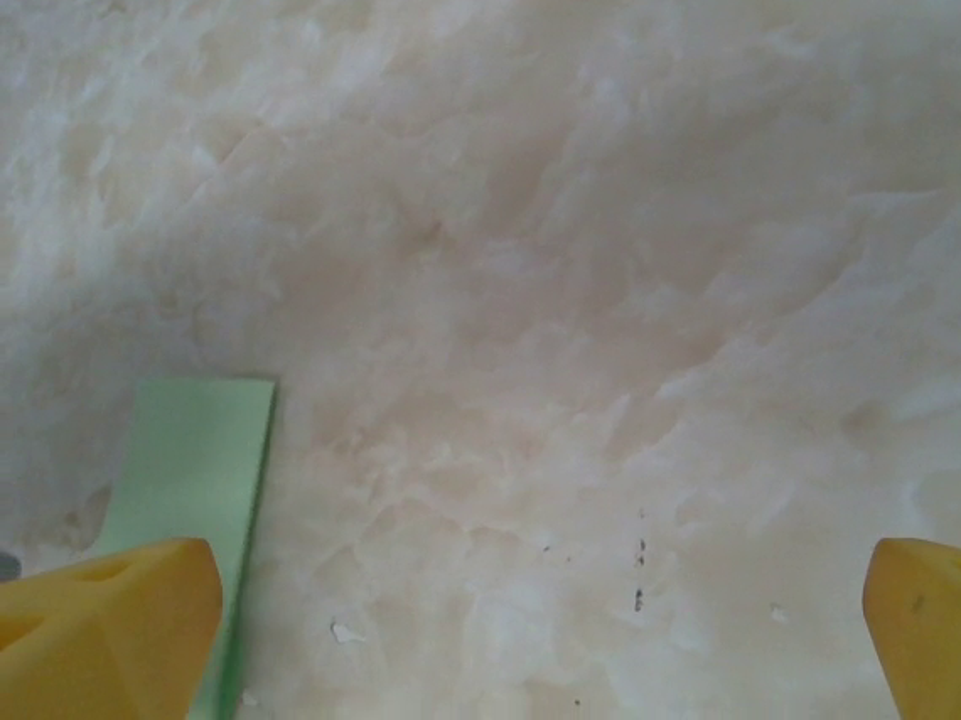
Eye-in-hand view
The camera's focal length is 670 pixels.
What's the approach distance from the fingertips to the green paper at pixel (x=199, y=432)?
178mm.
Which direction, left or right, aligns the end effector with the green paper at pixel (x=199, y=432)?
Left.
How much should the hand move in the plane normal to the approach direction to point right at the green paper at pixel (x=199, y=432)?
153mm to the left, then 101mm down.
